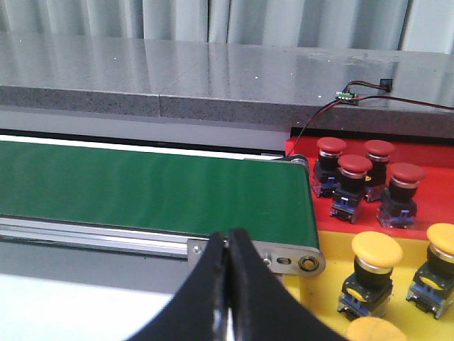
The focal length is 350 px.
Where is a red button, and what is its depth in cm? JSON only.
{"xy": [330, 145], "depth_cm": 44.8}
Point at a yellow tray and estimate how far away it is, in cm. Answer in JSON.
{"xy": [317, 293], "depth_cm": 33.1}
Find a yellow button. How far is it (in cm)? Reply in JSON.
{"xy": [377, 249], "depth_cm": 27.3}
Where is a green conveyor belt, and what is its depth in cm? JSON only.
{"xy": [157, 191], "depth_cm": 35.6}
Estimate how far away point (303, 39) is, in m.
1.05
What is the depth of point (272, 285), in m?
0.08
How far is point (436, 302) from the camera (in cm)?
30.0
